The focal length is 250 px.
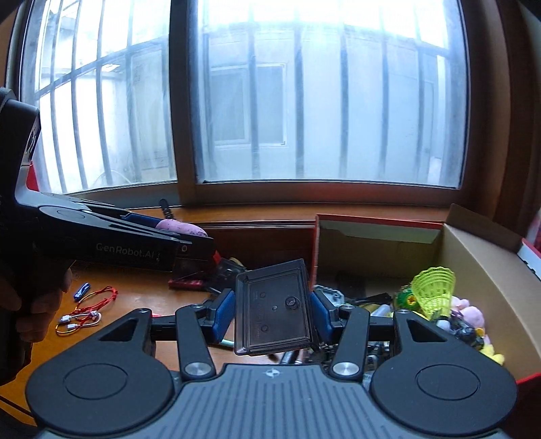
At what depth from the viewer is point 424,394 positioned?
42 mm

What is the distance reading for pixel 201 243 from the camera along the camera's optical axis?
18.3 cm

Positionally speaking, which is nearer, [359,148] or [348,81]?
[348,81]

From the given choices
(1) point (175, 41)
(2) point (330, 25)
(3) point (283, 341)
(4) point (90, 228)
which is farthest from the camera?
(2) point (330, 25)

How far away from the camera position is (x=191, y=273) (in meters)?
0.438

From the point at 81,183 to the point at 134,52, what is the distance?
46.3 centimetres

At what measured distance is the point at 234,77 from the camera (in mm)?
544

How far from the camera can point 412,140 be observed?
607mm

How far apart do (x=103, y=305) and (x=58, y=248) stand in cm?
37.3

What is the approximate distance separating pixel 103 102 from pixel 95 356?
2.655 ft

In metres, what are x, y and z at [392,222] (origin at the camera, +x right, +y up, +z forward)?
(0.203, 0.022, 0.399)

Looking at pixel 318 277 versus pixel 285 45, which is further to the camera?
pixel 285 45

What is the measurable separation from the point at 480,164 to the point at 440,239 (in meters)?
0.310

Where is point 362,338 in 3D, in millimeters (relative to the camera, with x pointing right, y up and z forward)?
(28, -33, 72)

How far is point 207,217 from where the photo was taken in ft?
1.574

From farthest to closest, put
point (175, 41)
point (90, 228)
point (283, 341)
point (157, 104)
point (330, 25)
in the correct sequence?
point (157, 104)
point (330, 25)
point (175, 41)
point (283, 341)
point (90, 228)

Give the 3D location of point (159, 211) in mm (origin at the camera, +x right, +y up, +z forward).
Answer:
(-258, 54, 526)

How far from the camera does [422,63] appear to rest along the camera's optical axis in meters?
0.494

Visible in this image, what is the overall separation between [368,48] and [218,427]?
751mm

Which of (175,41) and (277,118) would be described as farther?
(277,118)

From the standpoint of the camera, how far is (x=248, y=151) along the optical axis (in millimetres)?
636

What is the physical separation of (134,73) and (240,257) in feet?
1.969

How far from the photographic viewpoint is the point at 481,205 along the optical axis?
484mm
